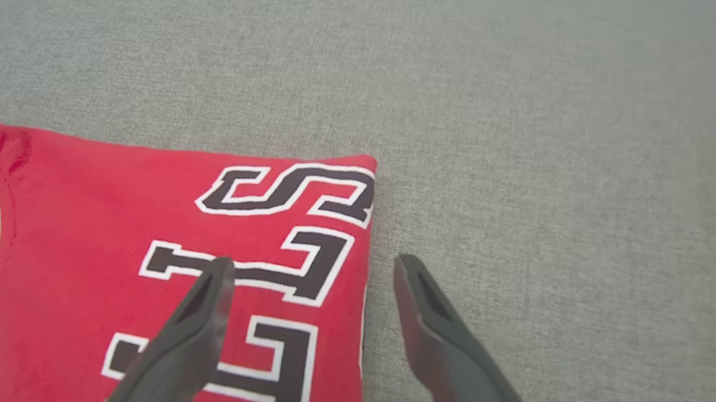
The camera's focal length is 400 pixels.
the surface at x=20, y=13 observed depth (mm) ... 226
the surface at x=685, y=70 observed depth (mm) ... 194
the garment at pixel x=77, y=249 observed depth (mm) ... 128
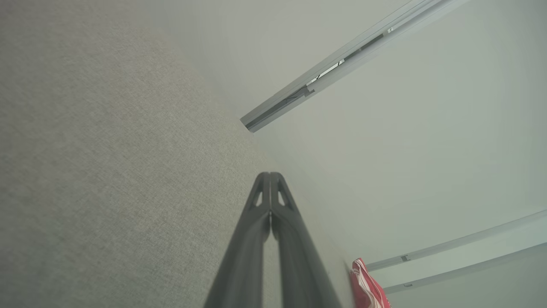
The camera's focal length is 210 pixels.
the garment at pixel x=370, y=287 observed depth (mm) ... 482
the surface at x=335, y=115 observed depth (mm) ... 688
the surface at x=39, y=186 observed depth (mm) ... 121
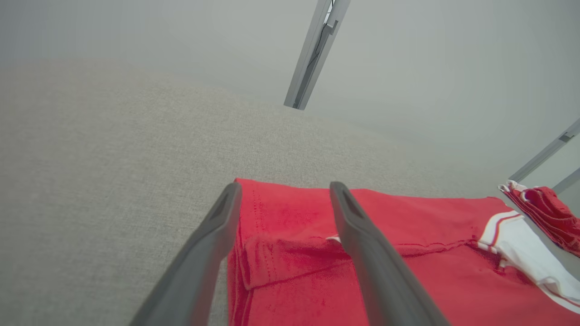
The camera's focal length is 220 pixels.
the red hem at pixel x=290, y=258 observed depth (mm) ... 150
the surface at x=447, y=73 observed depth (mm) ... 638
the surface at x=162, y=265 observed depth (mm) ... 139
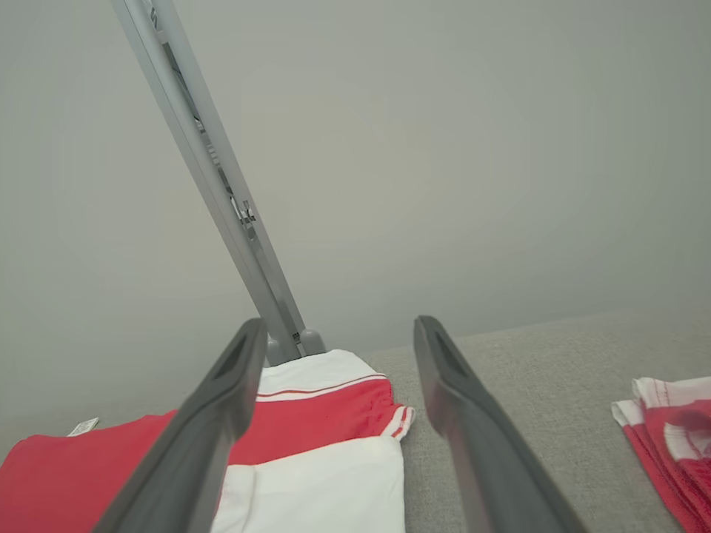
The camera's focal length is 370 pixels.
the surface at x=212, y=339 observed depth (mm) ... 659
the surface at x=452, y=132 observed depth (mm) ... 495
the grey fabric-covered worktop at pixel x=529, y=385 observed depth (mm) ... 281
